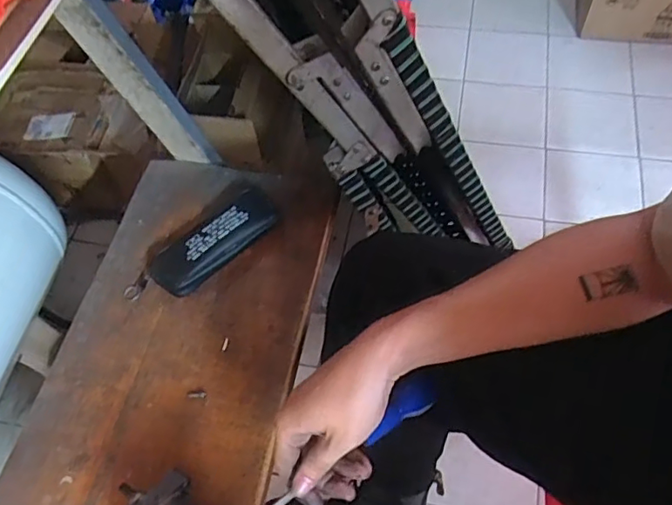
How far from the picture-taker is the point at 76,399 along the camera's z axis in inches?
23.00

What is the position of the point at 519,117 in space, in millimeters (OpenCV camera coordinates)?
(413, -299, 1265)

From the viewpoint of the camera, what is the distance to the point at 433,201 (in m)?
1.123

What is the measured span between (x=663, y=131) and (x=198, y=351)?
1115 millimetres

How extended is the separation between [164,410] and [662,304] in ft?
1.543

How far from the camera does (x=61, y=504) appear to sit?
522mm

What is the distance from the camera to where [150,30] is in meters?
1.160

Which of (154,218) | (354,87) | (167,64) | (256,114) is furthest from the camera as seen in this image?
(167,64)

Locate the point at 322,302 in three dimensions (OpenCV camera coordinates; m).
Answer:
(-0.026, 0.097, 1.051)

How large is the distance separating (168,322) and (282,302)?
13.1 centimetres

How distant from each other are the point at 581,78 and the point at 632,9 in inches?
6.84

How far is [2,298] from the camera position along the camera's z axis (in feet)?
2.580

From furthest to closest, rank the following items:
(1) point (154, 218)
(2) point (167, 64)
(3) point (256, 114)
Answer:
1. (2) point (167, 64)
2. (3) point (256, 114)
3. (1) point (154, 218)

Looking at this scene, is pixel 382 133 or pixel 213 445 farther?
pixel 382 133

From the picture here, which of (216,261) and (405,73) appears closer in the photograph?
(405,73)

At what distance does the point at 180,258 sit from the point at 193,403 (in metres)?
0.169

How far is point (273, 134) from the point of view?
99.4 cm

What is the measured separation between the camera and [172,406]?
1.870ft

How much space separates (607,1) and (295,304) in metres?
1.102

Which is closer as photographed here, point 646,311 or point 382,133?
point 646,311

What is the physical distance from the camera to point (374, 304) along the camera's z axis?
1.846 ft

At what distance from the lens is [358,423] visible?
40.0 centimetres

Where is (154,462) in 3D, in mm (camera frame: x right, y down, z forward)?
(-181, 210, 539)
